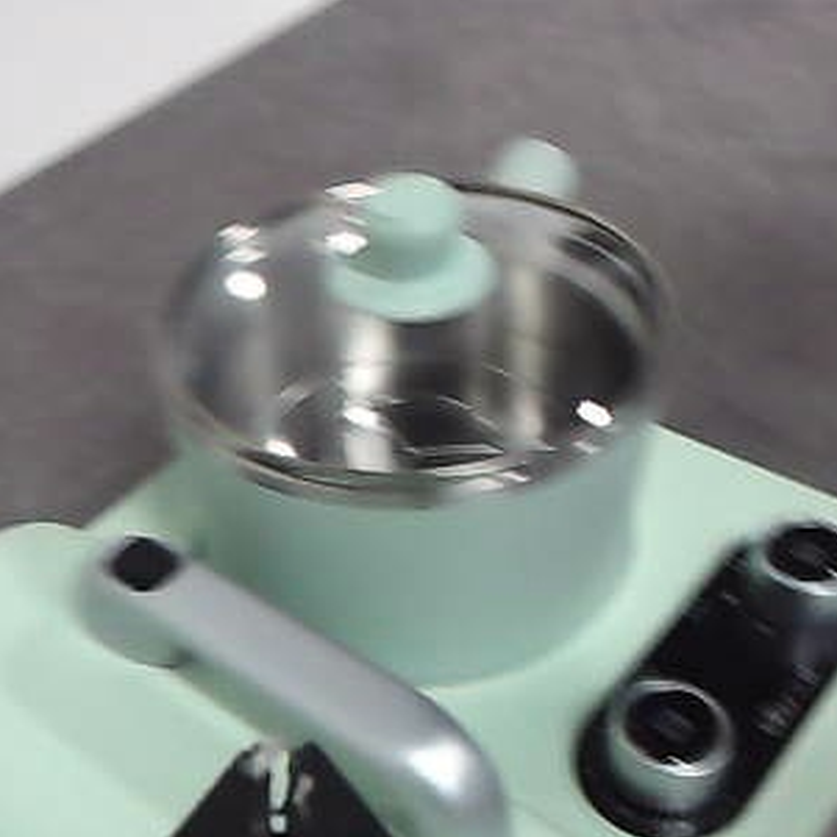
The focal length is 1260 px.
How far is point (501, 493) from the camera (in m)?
0.344
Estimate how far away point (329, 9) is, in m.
0.924
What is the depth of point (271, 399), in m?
0.445
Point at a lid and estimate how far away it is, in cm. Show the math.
Pixel: (471, 374)
Opposite edges: (168, 309), (651, 369)
Size in pixels = √((651 − 168)² + (369 − 309)²) = 487 px
Real size ≈ 15.4 cm
Depth = focal length × real size / size in pixels = 1260 × 15.4 / 487 = 39.8 cm
